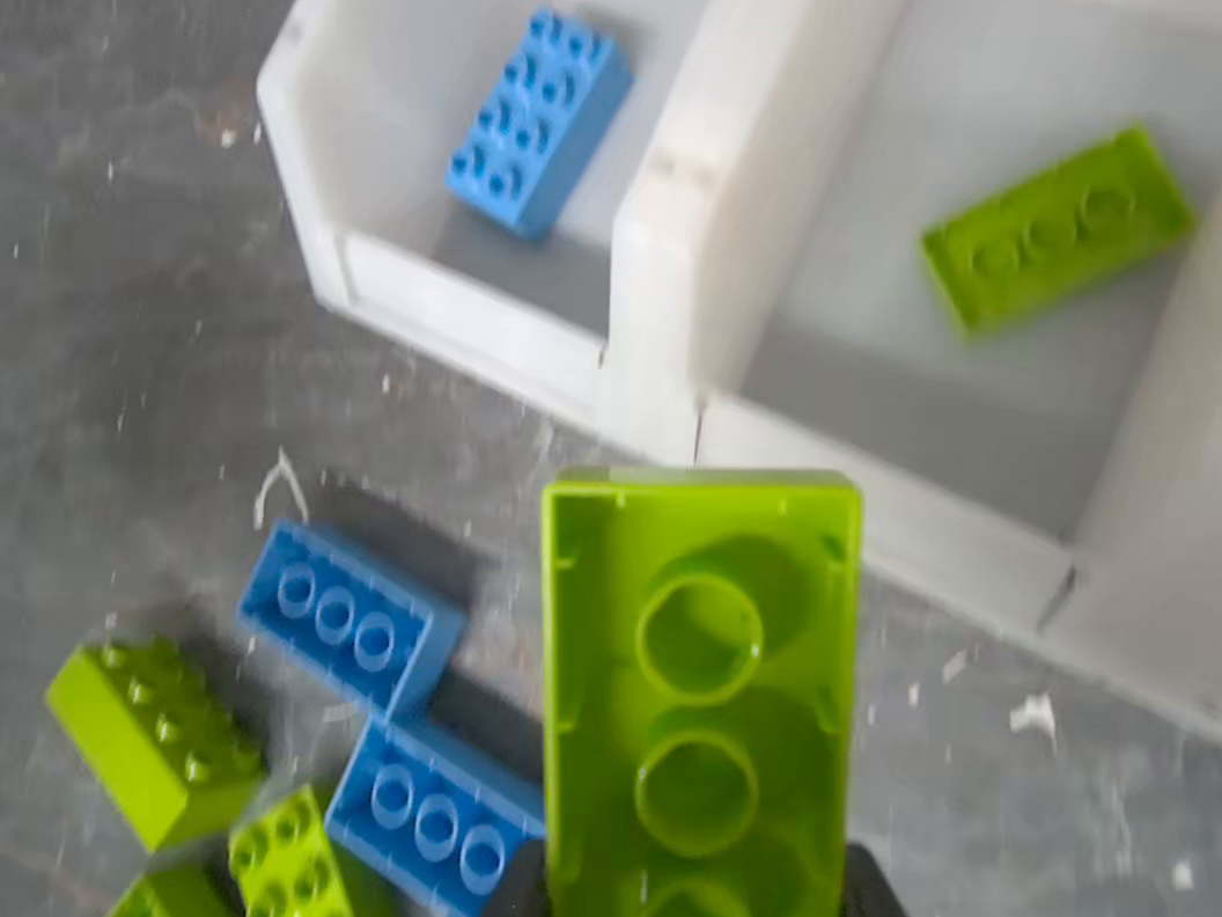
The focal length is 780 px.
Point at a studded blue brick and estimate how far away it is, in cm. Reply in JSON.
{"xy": [544, 118], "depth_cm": 24.5}
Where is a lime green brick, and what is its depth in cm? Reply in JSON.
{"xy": [698, 566], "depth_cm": 7.9}
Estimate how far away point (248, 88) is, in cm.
31.0
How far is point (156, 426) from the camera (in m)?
0.292
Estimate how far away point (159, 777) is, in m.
0.229
